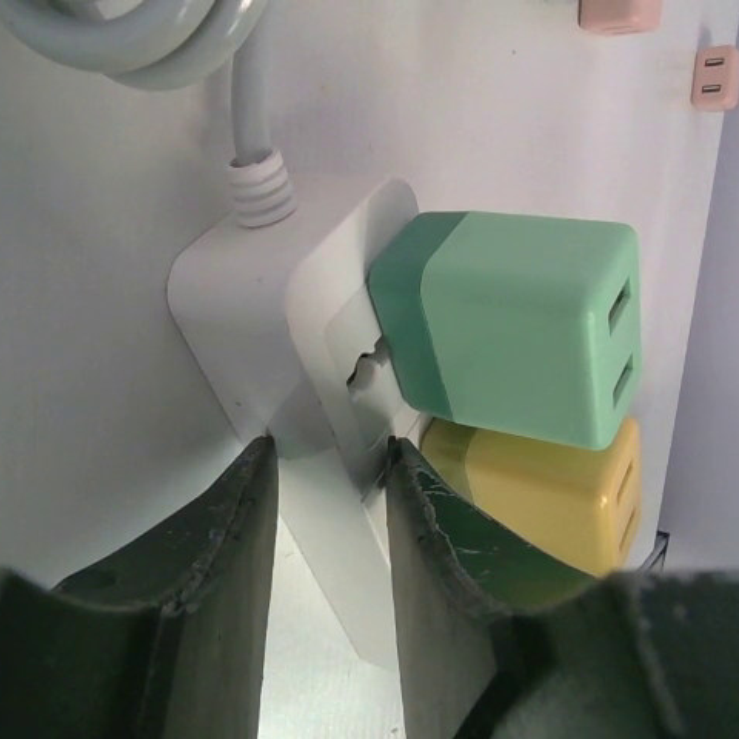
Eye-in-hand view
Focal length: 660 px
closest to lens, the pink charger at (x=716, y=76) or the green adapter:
The green adapter
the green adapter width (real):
4.9 centimetres
